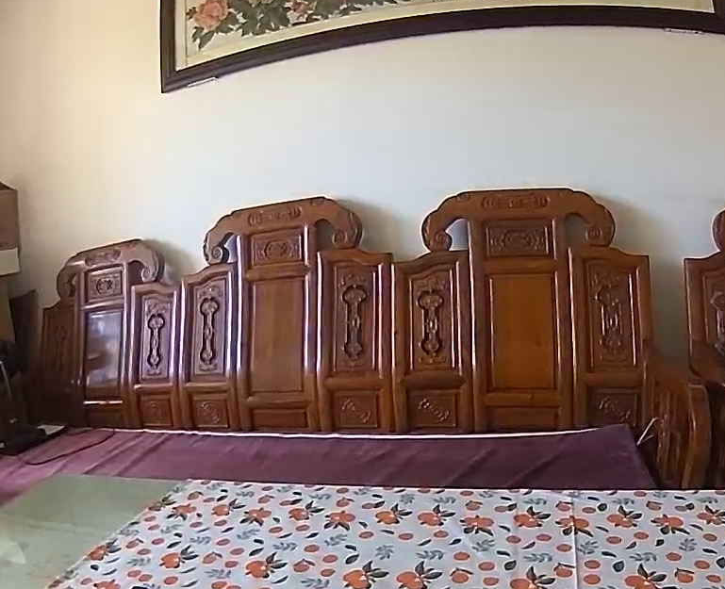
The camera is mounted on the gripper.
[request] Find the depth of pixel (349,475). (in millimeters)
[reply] 1253 mm
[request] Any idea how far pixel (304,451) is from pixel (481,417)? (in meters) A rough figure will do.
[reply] 0.48 m
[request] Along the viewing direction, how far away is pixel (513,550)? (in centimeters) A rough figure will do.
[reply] 67 cm
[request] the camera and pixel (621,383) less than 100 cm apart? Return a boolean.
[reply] false
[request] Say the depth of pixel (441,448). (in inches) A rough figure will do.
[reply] 54 in
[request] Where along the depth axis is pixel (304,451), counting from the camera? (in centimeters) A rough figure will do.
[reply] 143 cm
